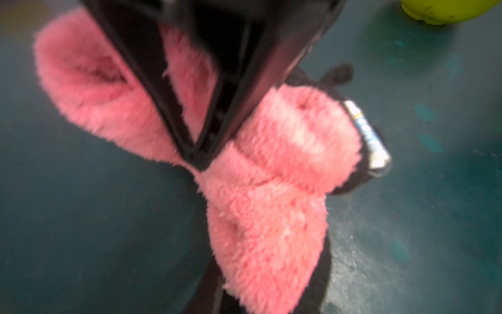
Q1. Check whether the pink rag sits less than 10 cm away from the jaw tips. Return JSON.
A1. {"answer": true}

